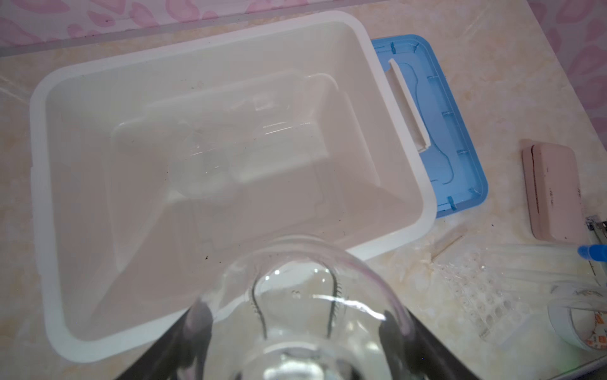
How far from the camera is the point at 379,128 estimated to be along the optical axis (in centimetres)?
22.5

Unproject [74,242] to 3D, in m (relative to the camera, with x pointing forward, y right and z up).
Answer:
(0.181, -0.188, -0.042)

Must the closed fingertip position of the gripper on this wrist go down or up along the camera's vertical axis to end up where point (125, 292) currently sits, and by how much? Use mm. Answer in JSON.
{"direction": "down", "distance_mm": 43}

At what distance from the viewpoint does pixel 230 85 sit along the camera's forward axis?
0.852ft

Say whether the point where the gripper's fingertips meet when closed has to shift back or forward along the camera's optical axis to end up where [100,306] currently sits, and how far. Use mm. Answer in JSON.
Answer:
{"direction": "forward", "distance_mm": 87}

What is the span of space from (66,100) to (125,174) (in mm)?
86

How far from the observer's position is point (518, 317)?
0.343 metres

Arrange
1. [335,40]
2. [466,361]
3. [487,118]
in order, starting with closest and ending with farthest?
[335,40] < [466,361] < [487,118]

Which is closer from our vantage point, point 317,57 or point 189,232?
point 317,57

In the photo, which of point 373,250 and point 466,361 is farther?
point 466,361

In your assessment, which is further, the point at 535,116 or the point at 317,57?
the point at 535,116

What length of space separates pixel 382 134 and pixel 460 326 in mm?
327

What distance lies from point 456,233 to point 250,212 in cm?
35.4

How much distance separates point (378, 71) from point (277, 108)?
0.512ft

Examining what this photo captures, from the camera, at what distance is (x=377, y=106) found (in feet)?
0.725

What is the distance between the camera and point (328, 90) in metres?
0.307

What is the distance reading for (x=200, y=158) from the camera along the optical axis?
359mm

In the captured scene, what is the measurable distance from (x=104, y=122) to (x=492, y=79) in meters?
0.666

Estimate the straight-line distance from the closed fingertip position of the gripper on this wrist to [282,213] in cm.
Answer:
25.6

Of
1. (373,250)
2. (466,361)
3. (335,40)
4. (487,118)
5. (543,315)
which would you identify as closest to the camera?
(373,250)

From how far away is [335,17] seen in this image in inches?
8.95

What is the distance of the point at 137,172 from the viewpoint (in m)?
0.280

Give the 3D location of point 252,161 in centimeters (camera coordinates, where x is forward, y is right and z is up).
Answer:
(36.4, -7.3, 4.4)

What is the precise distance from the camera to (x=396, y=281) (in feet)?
1.127

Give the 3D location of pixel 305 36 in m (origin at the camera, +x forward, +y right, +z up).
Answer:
(0.234, 0.011, 0.157)

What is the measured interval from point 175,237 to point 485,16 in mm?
753

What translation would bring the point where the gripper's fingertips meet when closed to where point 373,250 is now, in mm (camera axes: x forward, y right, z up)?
(87, 67, 2)
